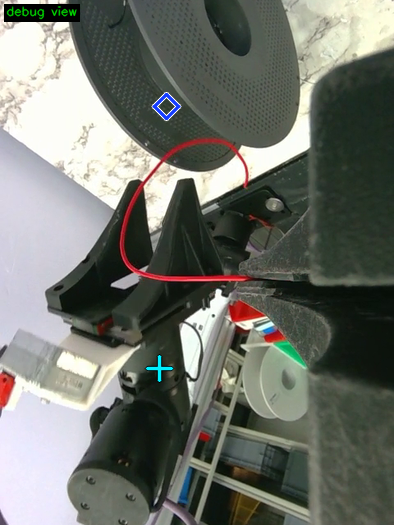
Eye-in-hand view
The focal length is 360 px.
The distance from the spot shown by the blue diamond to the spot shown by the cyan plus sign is 21.3 cm.
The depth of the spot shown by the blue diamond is 29.6 cm.
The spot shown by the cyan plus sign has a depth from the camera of 27.0 cm.
